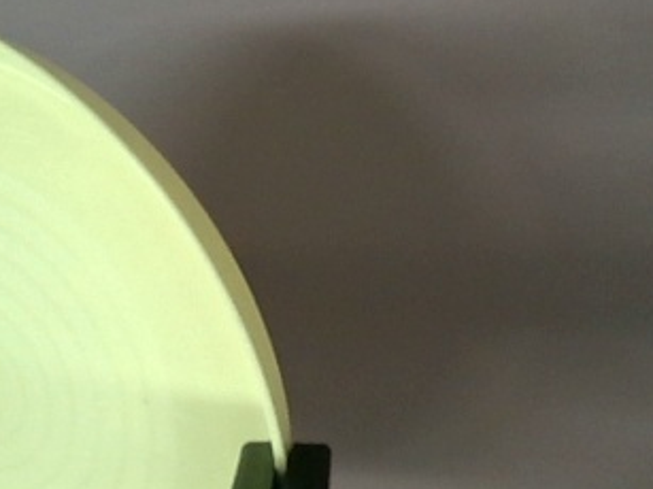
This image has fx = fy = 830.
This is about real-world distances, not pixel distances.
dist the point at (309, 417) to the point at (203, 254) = 21.3 centimeters
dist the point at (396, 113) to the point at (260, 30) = 5.9 centimeters
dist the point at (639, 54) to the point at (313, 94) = 11.6 centimeters
